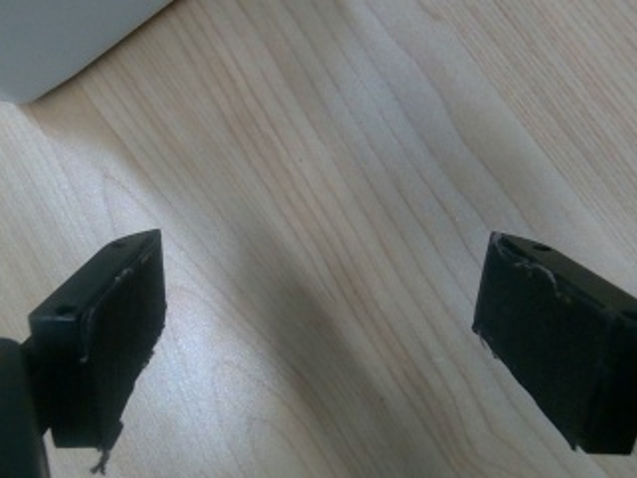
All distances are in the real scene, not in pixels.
dist the spot at pixel (212, 293) to the spot at pixel (287, 453): 58 millimetres
dist the spot at pixel (18, 206) to the spot at pixel (126, 126): 48 millimetres
dist the spot at pixel (542, 365) to the spot at pixel (56, 60): 157 millimetres
the spot at pixel (212, 293) depth (from camera): 144 millimetres
camera range to the spot at pixel (56, 60): 132 millimetres
the spot at pixel (126, 126) depth value: 148 millimetres
the spot at pixel (287, 453) camera range: 141 millimetres
the spot at pixel (18, 206) z-depth: 144 millimetres
